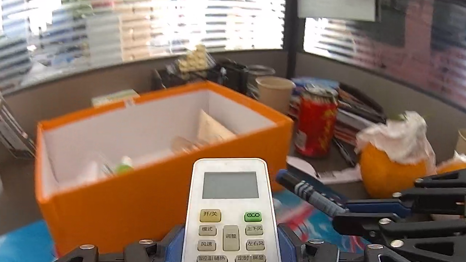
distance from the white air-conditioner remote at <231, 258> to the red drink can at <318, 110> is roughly 32.7 cm
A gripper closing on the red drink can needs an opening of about 6.0 cm.
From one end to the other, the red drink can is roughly 11.9 cm.
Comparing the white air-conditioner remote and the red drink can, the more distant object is the red drink can.
